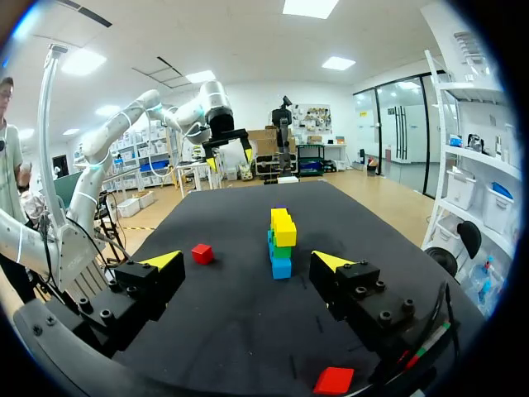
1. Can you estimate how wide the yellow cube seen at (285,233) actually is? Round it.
0.03 m.
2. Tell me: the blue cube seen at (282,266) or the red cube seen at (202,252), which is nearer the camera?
The blue cube.
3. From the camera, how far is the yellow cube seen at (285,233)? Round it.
0.26 m.
